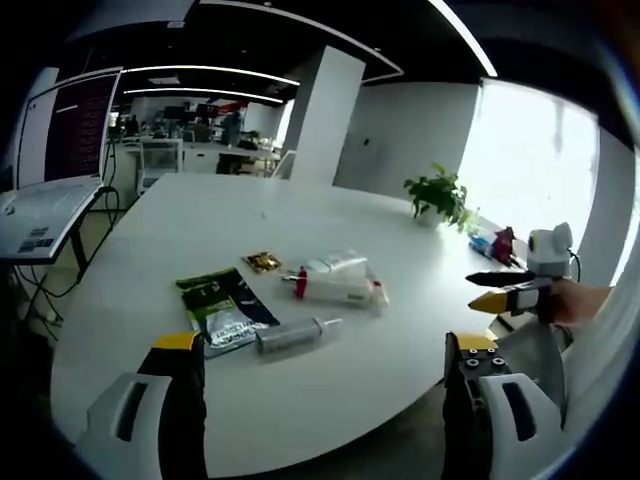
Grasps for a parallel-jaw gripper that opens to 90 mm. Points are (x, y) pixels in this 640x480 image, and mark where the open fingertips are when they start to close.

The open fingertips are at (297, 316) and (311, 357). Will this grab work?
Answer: Yes

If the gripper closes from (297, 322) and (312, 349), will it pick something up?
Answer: Yes

